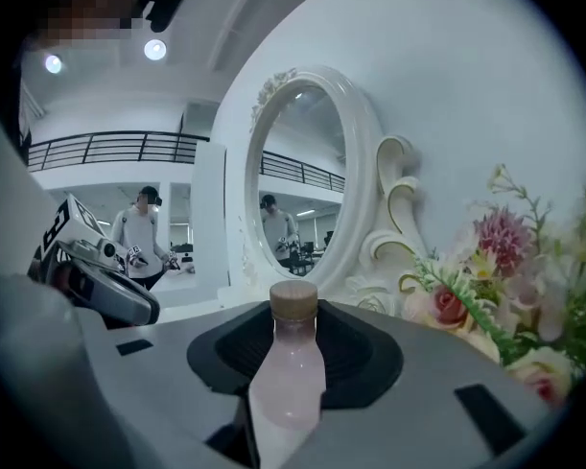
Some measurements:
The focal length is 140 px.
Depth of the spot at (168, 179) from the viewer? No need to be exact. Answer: 2.15 metres
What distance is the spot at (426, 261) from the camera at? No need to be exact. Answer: 0.12 metres
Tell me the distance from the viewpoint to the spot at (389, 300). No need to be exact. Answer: 0.16 metres
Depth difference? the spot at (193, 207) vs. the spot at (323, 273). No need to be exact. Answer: 0.66 metres
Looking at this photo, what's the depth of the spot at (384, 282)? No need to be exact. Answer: 0.17 metres
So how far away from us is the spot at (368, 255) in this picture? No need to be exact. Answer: 0.19 metres
